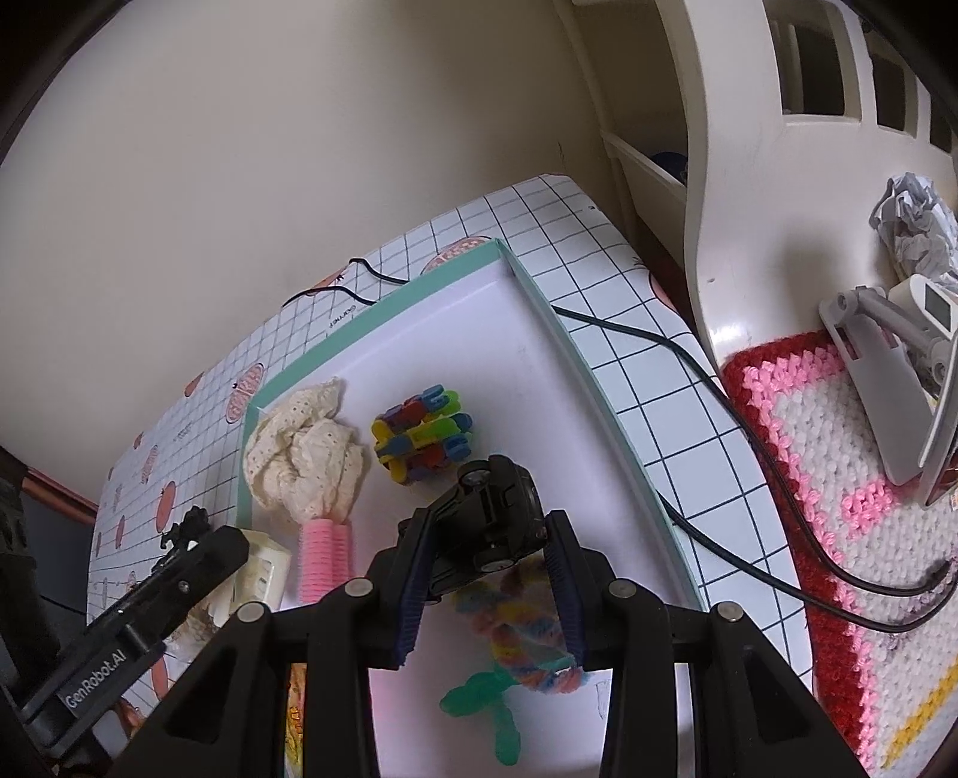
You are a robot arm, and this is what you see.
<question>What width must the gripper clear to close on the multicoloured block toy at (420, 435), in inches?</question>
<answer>1.9</answer>
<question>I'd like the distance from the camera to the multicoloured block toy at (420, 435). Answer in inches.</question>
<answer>6.3</answer>
